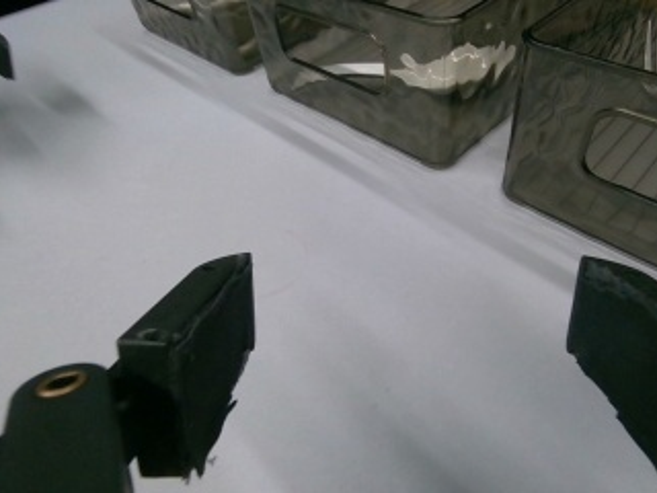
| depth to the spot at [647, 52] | 26.7cm |
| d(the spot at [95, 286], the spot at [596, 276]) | 20.7cm |
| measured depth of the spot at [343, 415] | 15.4cm |
